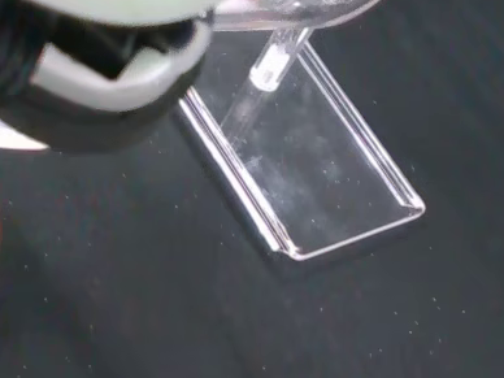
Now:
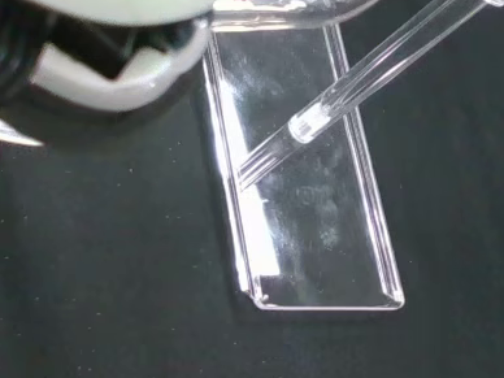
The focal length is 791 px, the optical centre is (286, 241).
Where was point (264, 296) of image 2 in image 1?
[297, 248]
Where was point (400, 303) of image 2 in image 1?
[421, 208]
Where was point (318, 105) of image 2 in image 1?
[272, 49]
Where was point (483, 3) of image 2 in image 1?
out of view
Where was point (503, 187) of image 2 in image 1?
[465, 68]
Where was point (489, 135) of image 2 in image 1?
[433, 24]
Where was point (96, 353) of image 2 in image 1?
[168, 358]
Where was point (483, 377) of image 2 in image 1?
out of view
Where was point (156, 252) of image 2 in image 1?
[181, 243]
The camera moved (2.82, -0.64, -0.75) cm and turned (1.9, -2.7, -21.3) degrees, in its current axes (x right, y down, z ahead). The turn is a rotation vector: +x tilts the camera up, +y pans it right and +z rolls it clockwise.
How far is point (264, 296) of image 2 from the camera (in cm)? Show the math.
In image 1: (297, 248)
Lens distortion: small
Corrected for the turn = (297, 248) rotated by (-1.9, 2.7, 21.3) degrees = (325, 284)
Disparity in x = 325 - 264 = 61 px
Pixels from centre = 325 - 286 = 39 px
Depth = (focal length * move right - pixels from centre * move ahead) / disparity = (791 * 2.82 - 39 * (-0.75)) / 61 = (2230.62 - (-29.25)) / 61 = 2259.87 / 61 = 37.0 cm
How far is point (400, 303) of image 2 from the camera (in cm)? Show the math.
In image 1: (421, 208)
Lens distortion: small
Corrected for the turn = (421, 208) rotated by (-1.9, 2.7, 21.3) degrees = (457, 292)
Disparity in x = 457 - 400 = 57 px
Pixels from centre = 457 - 286 = 171 px
Depth = (focal length * move right - pixels from centre * move ahead) / disparity = (791 * 2.82 - 171 * (-0.75)) / 57 = (2230.62 - (-128.25)) / 57 = 2358.87 / 57 = 41.4 cm
